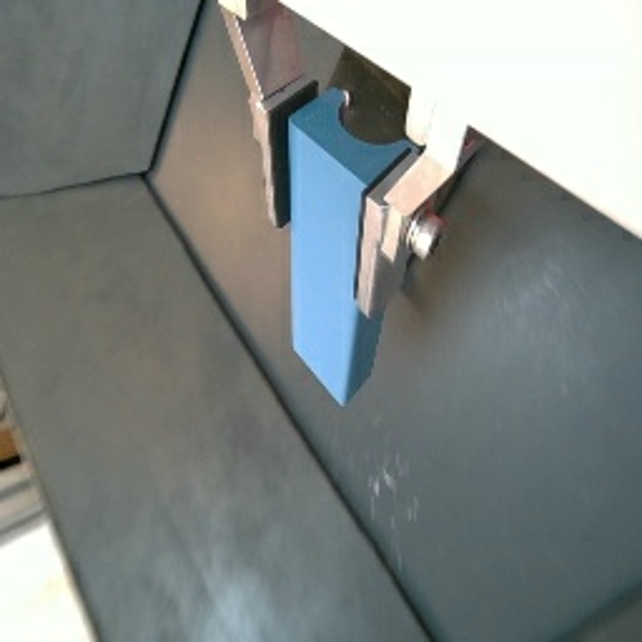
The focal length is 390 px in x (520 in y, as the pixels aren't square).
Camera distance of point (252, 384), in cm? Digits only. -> 37.1
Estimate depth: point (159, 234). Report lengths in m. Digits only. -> 0.433
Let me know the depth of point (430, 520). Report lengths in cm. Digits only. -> 30.2
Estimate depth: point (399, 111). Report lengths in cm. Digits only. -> 28.0
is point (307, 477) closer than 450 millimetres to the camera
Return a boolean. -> True
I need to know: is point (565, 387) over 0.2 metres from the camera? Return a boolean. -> True
